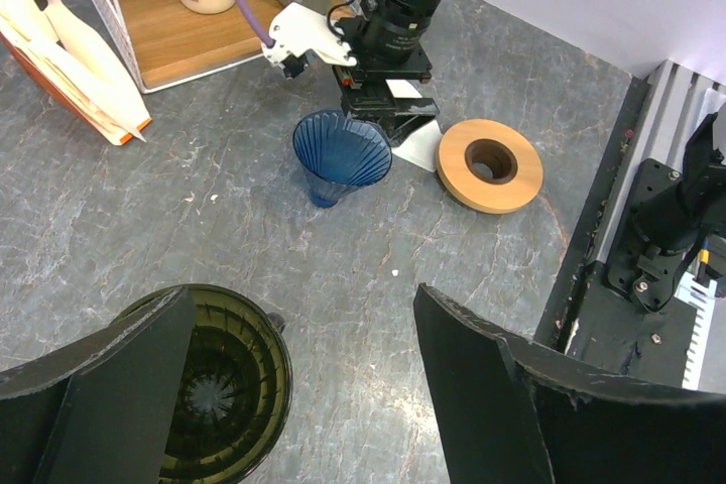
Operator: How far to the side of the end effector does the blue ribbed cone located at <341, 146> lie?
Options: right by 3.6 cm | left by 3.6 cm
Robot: right by 3.6 cm
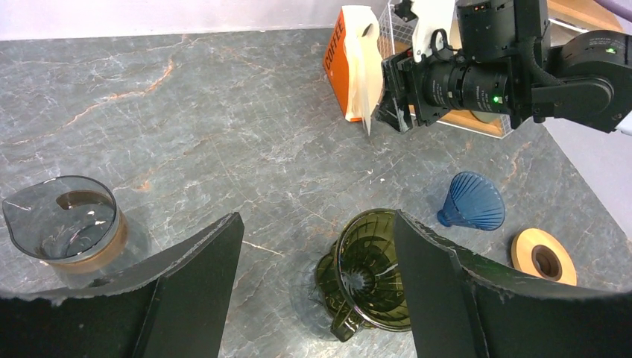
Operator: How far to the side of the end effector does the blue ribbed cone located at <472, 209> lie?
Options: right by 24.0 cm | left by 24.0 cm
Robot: right by 24.0 cm
